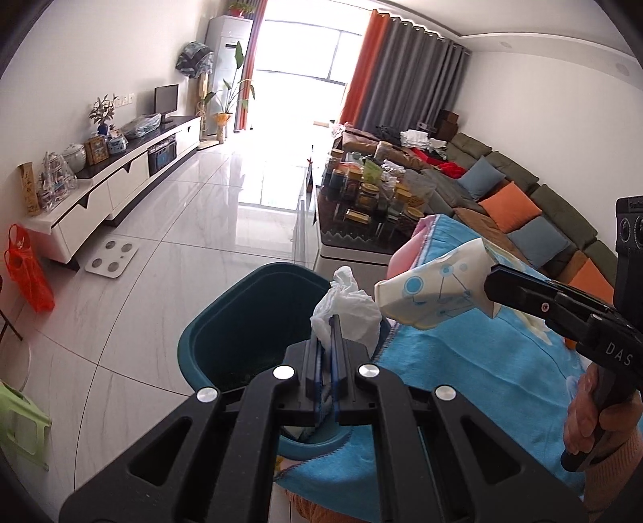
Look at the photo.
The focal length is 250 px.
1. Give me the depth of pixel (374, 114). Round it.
301 centimeters.
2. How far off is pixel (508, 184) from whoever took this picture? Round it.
160 centimeters.
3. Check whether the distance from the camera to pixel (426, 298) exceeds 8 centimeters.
Yes.
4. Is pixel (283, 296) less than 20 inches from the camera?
Yes.
